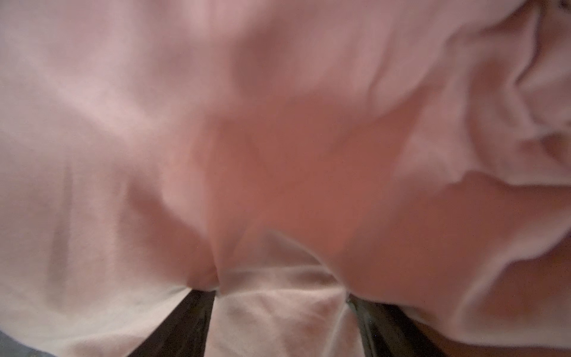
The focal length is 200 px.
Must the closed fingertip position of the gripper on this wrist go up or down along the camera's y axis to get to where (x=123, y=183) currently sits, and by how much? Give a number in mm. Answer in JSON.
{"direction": "up", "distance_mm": 46}

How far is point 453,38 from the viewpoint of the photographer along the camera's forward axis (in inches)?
2.73

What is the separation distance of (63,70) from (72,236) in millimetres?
66

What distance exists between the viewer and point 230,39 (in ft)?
0.239

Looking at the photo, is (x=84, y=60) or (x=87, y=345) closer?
(x=84, y=60)

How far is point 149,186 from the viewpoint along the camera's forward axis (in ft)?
0.291

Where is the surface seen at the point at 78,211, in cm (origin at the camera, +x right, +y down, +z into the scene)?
(-9.0, 1.6, 8.8)

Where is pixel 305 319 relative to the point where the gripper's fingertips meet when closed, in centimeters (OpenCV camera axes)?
(1.3, 1.7, 0.5)

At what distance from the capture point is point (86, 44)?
71 mm

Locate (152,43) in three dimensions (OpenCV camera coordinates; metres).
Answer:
(-0.047, -0.044, 0.072)

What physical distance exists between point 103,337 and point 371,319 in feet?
0.456

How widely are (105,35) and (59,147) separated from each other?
0.046 meters

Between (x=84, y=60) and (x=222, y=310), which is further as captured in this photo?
(x=222, y=310)

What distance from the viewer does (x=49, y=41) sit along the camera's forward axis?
0.230ft

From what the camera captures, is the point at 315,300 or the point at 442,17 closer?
the point at 442,17

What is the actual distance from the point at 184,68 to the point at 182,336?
8.8cm

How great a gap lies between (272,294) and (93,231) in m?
0.088

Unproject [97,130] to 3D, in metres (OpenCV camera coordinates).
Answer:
(-0.074, -0.016, 0.081)

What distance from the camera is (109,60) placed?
0.073 meters

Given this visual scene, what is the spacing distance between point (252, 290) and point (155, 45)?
107mm

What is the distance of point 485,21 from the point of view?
0.067m

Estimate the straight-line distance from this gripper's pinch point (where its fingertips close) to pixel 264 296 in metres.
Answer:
0.015

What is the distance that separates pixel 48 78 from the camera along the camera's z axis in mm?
75

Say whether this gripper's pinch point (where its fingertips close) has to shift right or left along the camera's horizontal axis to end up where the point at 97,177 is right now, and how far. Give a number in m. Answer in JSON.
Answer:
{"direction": "left", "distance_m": 0.078}

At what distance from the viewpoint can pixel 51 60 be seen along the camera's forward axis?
0.072 m
